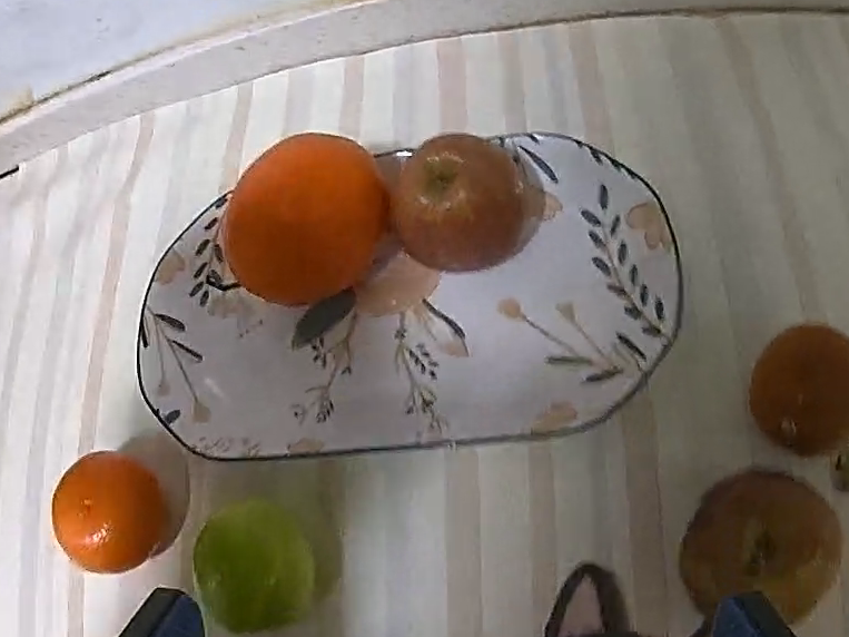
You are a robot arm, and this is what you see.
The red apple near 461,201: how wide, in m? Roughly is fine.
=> ~0.06 m
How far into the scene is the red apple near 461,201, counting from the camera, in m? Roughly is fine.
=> ~0.28 m
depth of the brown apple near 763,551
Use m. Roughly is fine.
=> ~0.23 m
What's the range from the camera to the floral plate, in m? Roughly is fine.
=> ~0.31 m
